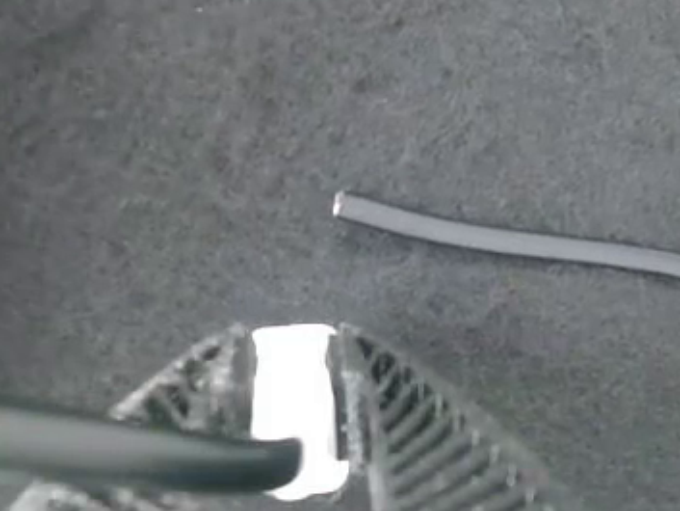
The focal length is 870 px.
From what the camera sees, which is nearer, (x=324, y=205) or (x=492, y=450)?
(x=492, y=450)

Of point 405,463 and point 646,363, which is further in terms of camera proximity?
point 646,363

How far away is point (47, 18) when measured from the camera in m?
0.16

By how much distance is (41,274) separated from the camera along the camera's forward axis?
15.9 centimetres

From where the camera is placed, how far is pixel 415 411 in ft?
0.36

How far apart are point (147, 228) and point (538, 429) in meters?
0.08

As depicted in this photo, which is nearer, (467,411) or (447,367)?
(467,411)

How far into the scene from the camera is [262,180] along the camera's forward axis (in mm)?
164

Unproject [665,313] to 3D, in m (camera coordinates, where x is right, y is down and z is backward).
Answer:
(0.064, 0.011, -0.172)

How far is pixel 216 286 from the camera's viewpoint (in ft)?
0.53

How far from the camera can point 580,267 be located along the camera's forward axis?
0.17 meters

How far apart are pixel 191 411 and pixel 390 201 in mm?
70

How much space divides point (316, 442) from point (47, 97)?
0.09 meters

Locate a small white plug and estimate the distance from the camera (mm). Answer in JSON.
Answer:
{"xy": [293, 411], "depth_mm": 119}

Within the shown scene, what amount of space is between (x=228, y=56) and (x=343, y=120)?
0.97 inches

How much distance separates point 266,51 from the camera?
0.16 m

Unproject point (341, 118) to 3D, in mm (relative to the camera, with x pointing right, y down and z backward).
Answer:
(0, -26, -166)

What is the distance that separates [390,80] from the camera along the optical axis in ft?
0.55
